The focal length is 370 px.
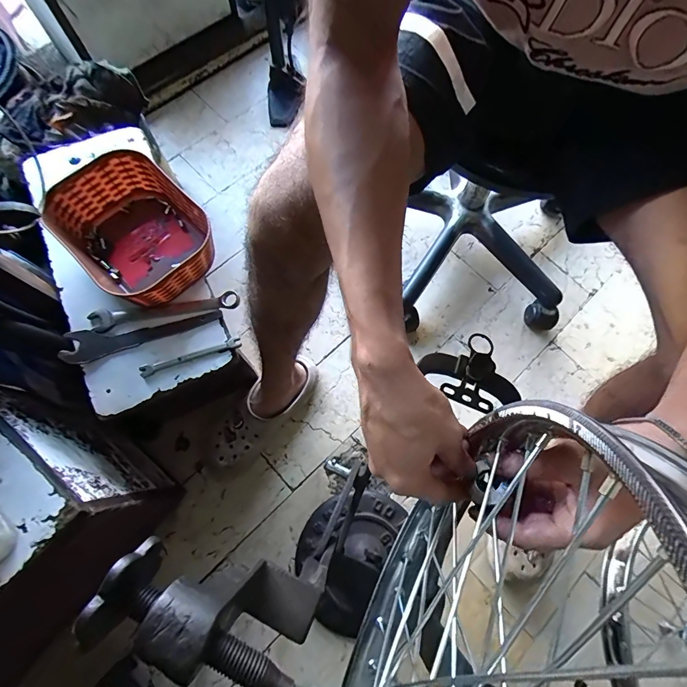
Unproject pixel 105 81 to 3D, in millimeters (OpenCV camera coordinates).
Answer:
(-404, -444, 625)

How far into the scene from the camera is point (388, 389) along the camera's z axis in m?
0.240

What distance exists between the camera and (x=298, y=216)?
299mm

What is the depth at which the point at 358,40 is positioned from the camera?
0.760ft

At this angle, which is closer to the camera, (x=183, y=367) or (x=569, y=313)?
(x=183, y=367)

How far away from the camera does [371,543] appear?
63.2cm

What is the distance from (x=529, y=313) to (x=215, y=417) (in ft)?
2.222

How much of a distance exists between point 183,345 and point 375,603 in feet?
1.293

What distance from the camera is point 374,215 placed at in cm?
25.4

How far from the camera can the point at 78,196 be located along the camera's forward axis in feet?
1.697

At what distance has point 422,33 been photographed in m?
0.323

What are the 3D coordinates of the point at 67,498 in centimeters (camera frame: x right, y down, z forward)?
(-29.6, 16.6, 39.5)

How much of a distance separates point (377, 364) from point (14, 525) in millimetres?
426

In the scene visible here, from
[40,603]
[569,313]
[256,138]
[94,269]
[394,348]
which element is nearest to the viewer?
[394,348]

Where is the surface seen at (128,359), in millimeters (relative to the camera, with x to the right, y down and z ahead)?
(-291, 22, 497)

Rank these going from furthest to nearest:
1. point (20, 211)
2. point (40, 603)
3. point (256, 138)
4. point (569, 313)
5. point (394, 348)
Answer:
1. point (256, 138)
2. point (569, 313)
3. point (40, 603)
4. point (20, 211)
5. point (394, 348)

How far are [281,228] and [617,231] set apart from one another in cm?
35.0

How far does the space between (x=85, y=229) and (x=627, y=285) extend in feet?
3.437

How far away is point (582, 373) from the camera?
2.507 ft

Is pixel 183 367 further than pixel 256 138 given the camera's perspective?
No

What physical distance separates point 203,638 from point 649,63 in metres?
0.442

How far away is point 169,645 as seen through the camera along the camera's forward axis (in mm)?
203
